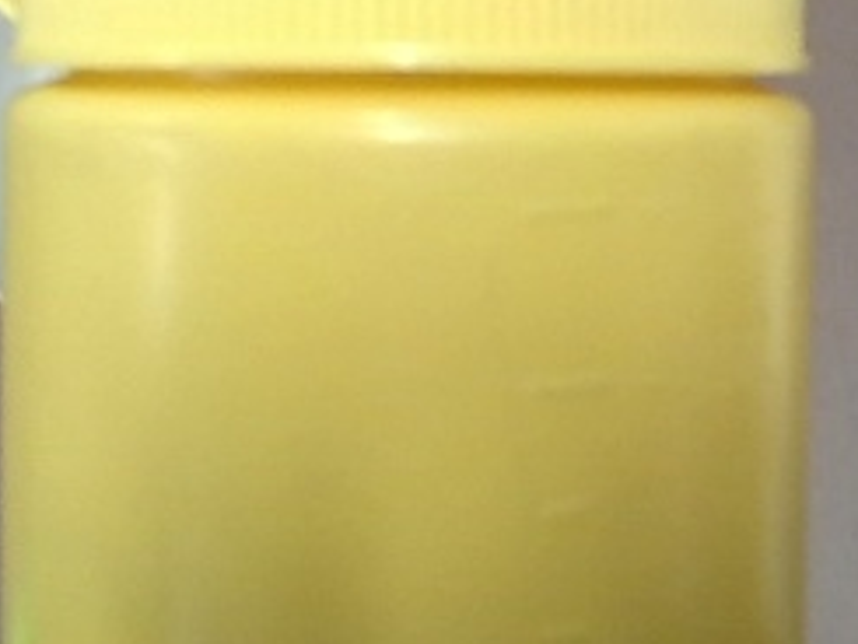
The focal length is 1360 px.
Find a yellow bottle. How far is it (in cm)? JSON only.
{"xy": [407, 313], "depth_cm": 7.7}
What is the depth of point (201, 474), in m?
0.078
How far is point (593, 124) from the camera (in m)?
0.080
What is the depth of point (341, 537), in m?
0.078
